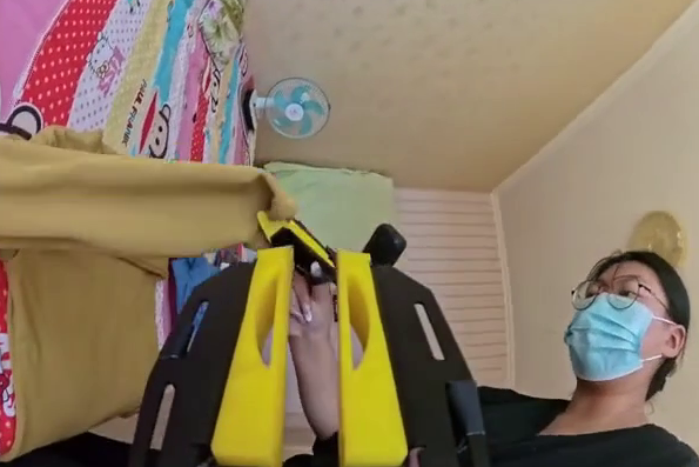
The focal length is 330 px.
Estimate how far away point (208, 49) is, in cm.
113.2
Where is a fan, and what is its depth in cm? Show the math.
Location: (296, 108)
Opposite edges: (272, 87), (320, 130)
Apparent span = √((320 − 272)² + (130 − 87)²) = 64 px
True span ≈ 38.0 cm
Depth = focal length × true span / apparent span = 330 × 38.0 / 64 = 195.9 cm
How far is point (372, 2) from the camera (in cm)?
137.9
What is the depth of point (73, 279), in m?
0.48
